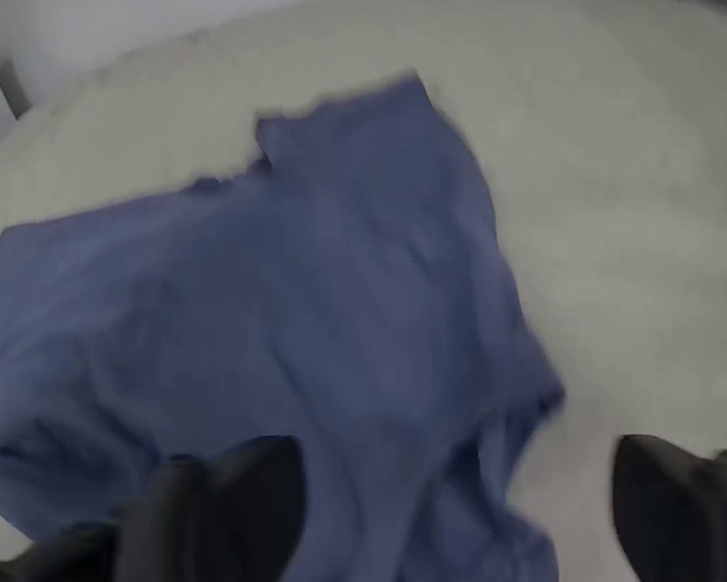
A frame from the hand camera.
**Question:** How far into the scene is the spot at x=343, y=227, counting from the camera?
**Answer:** ~25.7 cm

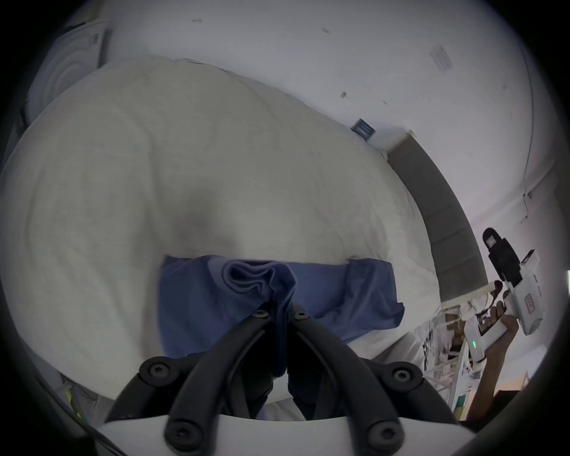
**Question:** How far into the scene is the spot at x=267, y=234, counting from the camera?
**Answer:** ~28.0 cm

